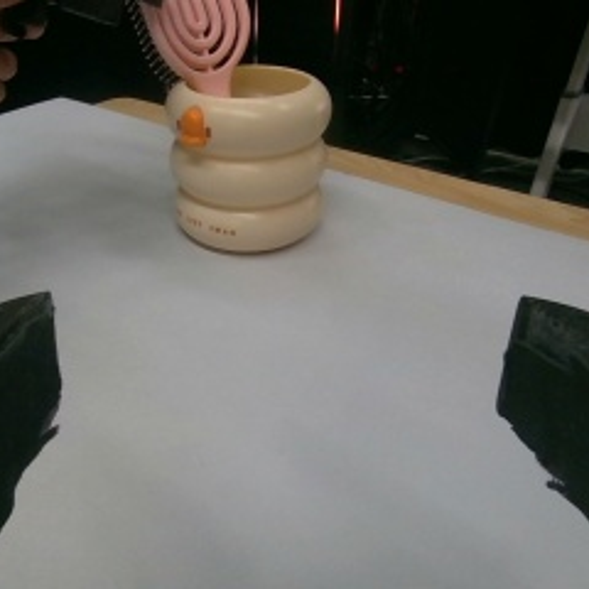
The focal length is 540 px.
Q1. the cream holder broader than 4 cm
A1. yep

Q2. Could you estimate how far the cream holder is from the camera in centimeters?
A2. about 30.2 cm

